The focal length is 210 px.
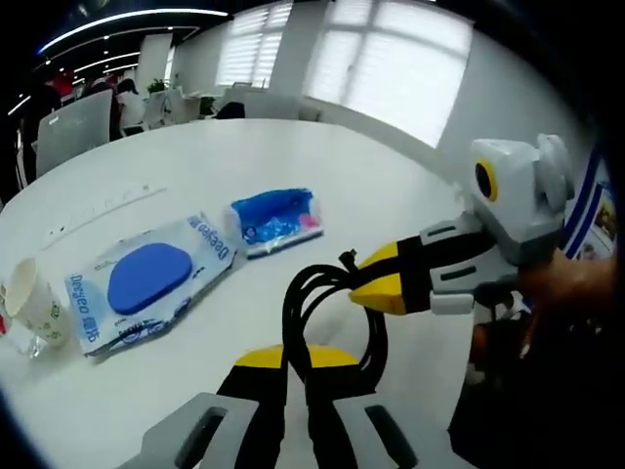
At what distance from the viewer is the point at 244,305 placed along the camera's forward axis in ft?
0.64

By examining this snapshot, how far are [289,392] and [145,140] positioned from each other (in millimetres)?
773

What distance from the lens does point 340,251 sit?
0.911 ft

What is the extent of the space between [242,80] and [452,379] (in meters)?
3.67

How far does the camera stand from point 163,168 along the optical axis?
345mm

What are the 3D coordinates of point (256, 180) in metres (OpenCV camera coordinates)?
(-0.098, -0.116, 0.362)

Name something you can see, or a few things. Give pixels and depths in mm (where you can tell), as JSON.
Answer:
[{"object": "paper cup", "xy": [34, 303]}, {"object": "white round table", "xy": [371, 186], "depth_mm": 466}, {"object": "black coiled cable", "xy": [332, 298]}, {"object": "blue pouch", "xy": [278, 220], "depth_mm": 275}]

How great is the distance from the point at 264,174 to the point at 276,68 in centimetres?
268.1

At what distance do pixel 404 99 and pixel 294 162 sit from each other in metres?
1.67

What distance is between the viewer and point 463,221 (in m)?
0.15

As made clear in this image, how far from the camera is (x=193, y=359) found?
145 millimetres

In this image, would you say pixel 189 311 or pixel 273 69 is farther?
pixel 273 69

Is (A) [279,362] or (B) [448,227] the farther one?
(B) [448,227]

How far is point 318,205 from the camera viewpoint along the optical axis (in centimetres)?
34.0

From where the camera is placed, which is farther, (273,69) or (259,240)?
(273,69)

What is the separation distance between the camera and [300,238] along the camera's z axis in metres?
0.28

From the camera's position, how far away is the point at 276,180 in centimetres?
37.5

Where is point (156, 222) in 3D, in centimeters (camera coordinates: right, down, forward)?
(-22.3, -3.1, 24.2)
